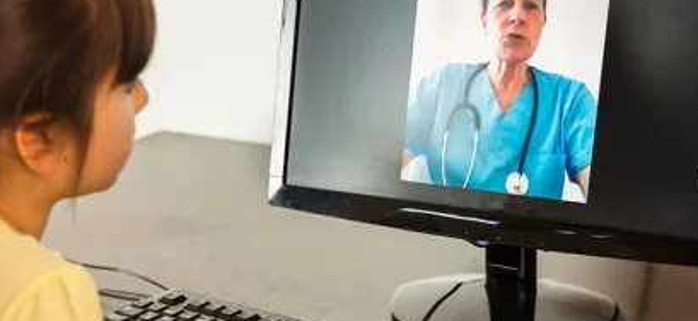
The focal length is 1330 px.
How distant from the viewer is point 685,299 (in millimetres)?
1282

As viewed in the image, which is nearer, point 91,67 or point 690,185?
point 91,67

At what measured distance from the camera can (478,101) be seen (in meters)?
1.21

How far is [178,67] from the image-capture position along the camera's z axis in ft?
6.26

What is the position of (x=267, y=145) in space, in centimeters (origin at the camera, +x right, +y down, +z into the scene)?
(-11, -2, 185)

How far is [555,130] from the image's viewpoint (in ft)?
3.88

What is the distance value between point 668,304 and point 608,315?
8 centimetres

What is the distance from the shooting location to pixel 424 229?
48.3 inches

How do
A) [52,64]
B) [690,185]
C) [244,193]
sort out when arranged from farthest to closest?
[244,193] → [690,185] → [52,64]

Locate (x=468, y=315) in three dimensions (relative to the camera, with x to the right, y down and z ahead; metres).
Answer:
(0.11, 0.14, 1.22)

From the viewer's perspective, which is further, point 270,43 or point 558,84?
point 270,43

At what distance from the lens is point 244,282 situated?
1.31 m

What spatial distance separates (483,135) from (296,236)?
1.13ft

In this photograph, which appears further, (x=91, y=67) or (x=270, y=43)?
(x=270, y=43)

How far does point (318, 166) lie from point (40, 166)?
38cm

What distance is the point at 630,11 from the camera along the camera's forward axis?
1.17 metres

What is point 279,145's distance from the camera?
4.31ft

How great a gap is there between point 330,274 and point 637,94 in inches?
14.6

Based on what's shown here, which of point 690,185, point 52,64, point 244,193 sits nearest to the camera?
point 52,64

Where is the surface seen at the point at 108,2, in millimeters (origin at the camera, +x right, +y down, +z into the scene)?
(-172, -113, 950)

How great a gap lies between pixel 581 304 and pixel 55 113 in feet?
1.81

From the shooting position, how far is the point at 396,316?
4.00 feet

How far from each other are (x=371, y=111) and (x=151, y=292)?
276mm
